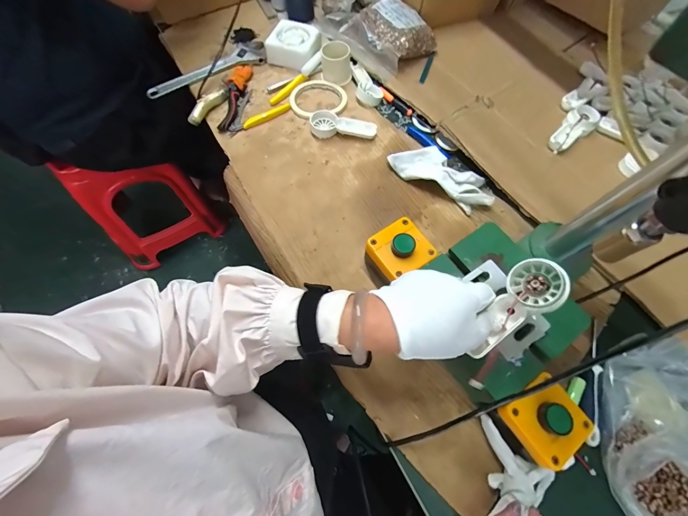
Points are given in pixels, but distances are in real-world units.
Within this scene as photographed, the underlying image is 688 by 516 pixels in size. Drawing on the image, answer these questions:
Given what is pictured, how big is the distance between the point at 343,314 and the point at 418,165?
30.0 cm

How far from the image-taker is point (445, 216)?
0.46 metres

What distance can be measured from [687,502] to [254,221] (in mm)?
610

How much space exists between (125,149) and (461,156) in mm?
746

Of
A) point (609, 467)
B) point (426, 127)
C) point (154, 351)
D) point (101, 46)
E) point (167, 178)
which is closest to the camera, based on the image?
point (154, 351)

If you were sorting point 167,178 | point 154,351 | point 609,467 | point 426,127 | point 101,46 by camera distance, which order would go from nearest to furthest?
point 154,351, point 609,467, point 426,127, point 101,46, point 167,178

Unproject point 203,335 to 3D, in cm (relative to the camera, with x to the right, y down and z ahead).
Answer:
(-13.0, 7.2, 27.9)

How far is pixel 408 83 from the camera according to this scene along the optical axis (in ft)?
1.84

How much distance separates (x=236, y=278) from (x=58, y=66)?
60.5 cm

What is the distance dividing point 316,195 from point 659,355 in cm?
48.1

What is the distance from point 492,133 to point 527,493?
0.51 metres

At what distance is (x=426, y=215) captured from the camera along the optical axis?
0.46m

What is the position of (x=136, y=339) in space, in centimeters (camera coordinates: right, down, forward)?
(-16.7, 6.5, 24.2)

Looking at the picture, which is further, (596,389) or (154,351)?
(596,389)

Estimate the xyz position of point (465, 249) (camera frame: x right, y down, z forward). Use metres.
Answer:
(0.153, -0.010, 0.380)

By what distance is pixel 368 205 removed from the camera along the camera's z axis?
1.531ft

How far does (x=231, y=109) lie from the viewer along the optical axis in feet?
1.76

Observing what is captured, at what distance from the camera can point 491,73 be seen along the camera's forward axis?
57.5 cm

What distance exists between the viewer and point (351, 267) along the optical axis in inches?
16.58

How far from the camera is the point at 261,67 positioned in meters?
0.58

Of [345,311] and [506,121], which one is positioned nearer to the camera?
[345,311]

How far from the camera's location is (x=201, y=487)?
0.22 metres

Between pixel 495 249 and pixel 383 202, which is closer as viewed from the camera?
pixel 495 249
